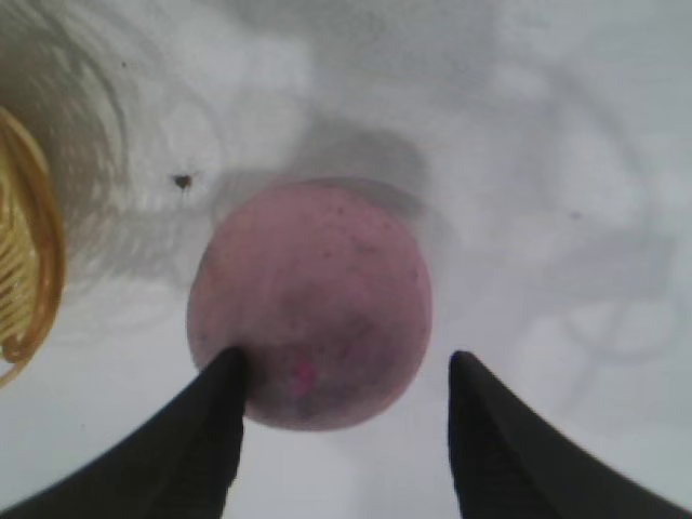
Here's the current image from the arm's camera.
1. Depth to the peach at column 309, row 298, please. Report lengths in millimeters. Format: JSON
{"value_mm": 118}
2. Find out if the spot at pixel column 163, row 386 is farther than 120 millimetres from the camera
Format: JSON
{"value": true}
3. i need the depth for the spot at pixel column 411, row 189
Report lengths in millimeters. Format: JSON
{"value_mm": 147}
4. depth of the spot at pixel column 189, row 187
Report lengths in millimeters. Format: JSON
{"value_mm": 157}
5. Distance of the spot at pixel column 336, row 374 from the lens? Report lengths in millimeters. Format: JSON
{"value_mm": 120}
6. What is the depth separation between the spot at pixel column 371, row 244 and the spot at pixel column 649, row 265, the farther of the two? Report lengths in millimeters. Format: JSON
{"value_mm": 26}
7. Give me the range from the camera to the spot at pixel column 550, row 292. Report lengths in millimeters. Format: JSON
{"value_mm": 157}
